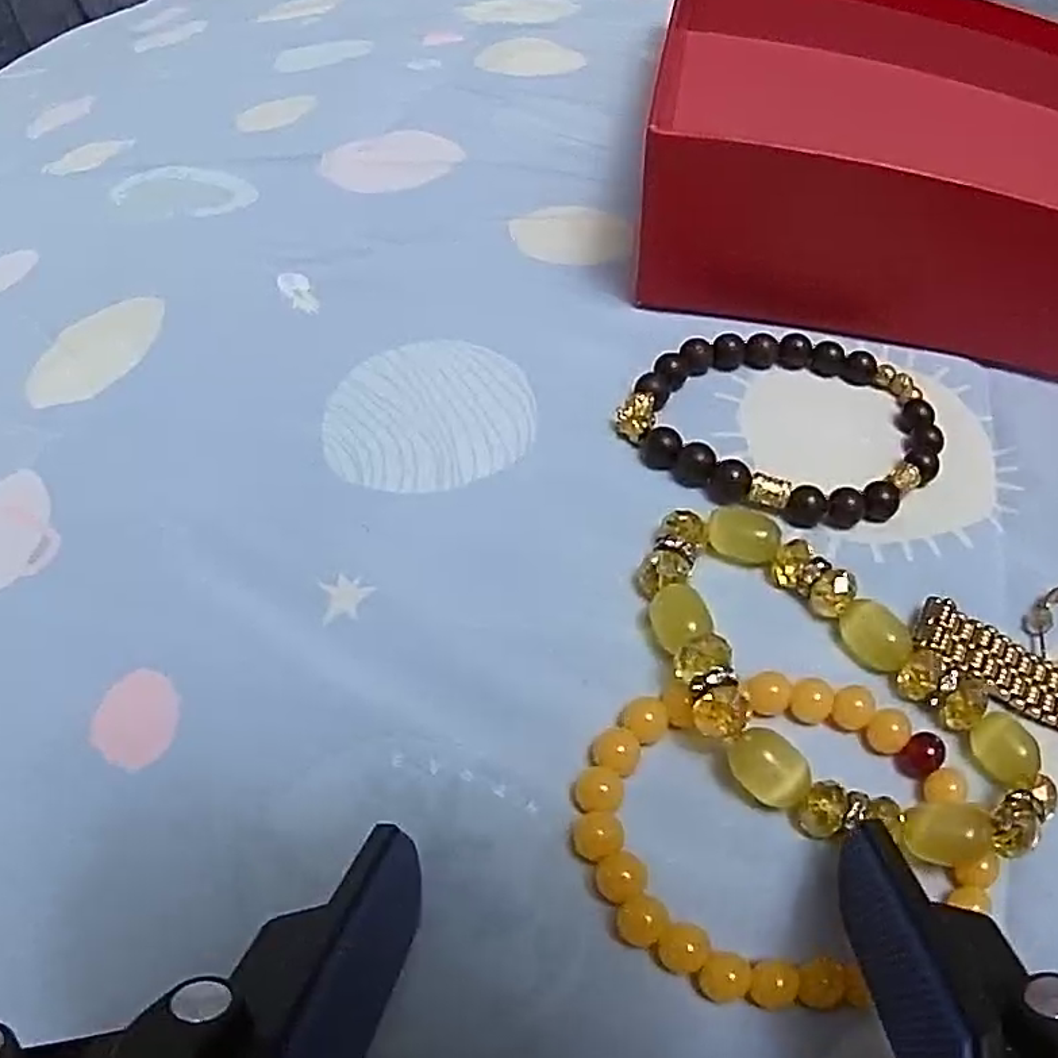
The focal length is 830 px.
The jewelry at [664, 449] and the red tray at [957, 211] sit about 8.7 cm from each other.
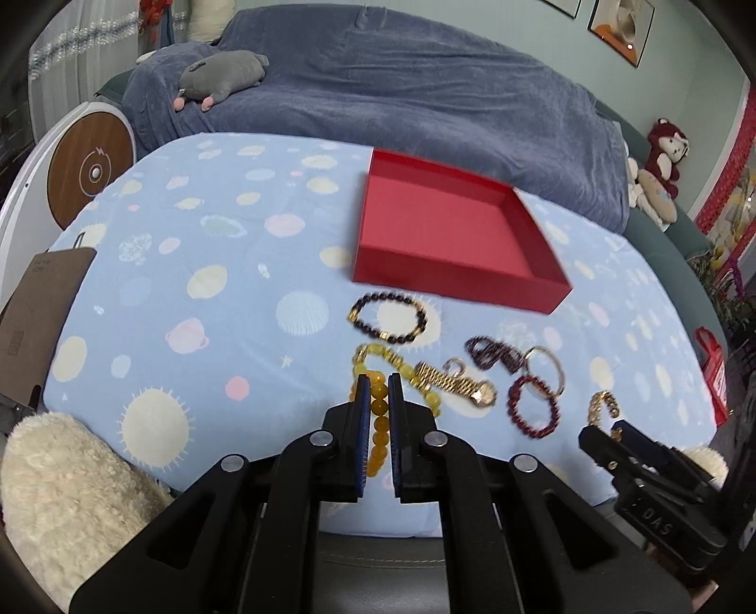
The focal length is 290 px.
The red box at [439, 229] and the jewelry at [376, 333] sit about 19.4 cm from each other.
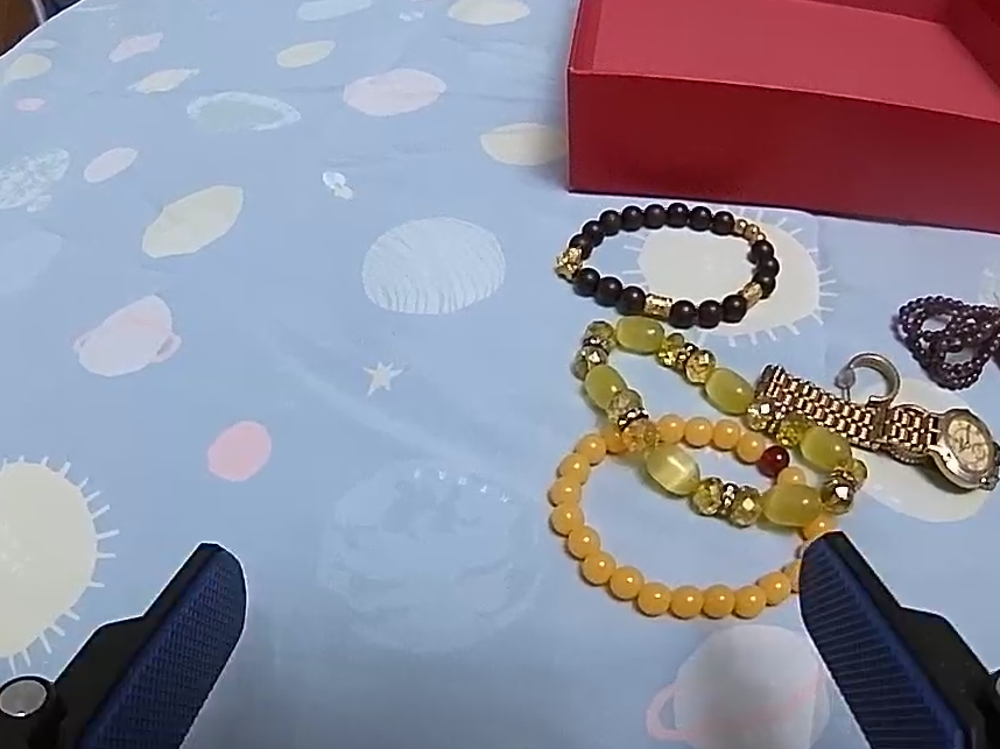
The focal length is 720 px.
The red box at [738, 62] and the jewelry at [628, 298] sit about 18.7 cm from each other.
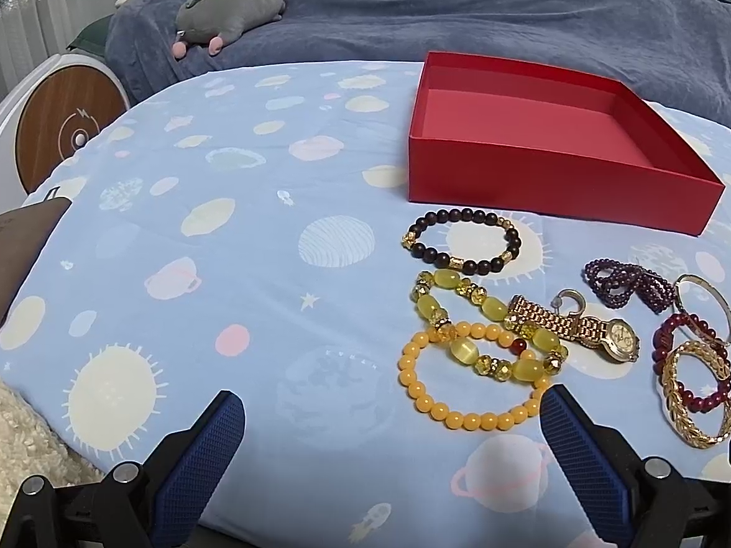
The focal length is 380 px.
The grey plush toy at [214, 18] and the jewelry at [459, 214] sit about 111.0 cm from each other.
